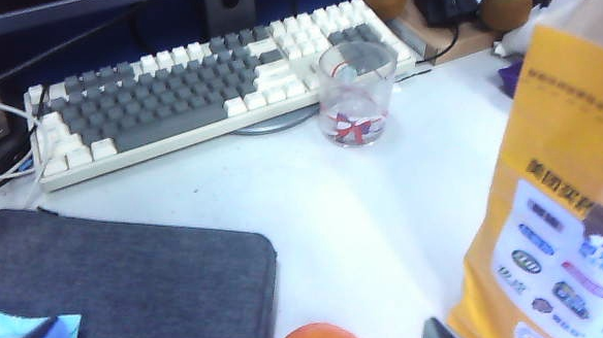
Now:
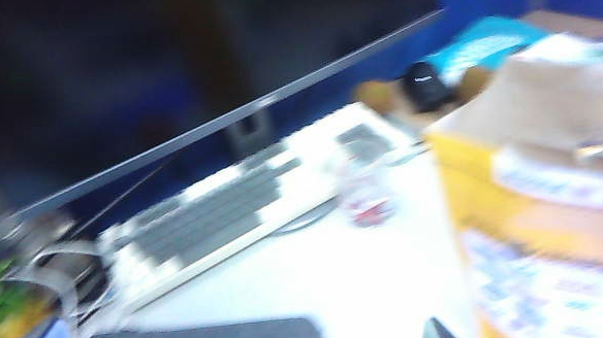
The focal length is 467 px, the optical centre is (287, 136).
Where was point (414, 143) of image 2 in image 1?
[419, 61]
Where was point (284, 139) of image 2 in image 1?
[270, 24]
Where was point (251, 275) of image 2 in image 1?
[204, 174]
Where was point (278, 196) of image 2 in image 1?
[252, 89]
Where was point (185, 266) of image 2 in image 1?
[127, 149]
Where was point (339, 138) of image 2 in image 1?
[335, 35]
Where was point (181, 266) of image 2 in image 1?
[122, 148]
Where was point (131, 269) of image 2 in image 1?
[59, 139]
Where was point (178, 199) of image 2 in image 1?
[128, 67]
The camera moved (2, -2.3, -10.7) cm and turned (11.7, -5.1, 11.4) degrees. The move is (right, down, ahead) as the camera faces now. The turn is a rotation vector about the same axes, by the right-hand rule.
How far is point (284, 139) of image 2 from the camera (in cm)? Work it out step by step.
Match in image 1: (270, 24)
Lens distortion: small
Without the rotation = (270, 24) rotated by (-11.7, 5.1, -11.4) degrees = (299, 122)
Disparity in y = 122 - 139 = -17 px
Pixels from centre = 122 - 136 = -14 px
Depth = (focal length * move down - pixels from centre * move ahead) / disparity = (467 * (-2.3) - (-14) * (-10.7)) / (-17) = (-1074.1 - 149.8) / (-17) = -1223.9 / (-17) = 72.0 cm
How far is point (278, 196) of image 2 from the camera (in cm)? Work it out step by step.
Match in image 1: (252, 89)
Lens distortion: small
Without the rotation = (252, 89) rotated by (-11.7, 5.1, -11.4) degrees = (294, 188)
Disparity in x = 294 - 278 = 16 px
Pixels from centre = 294 - 287 = 7 px
Depth = (focal length * move right - pixels from centre * move ahead) / disparity = (467 * 2 - 7 * (-10.7)) / 16 = (934 - (-74.9)) / 16 = 1008.9 / 16 = 63.1 cm
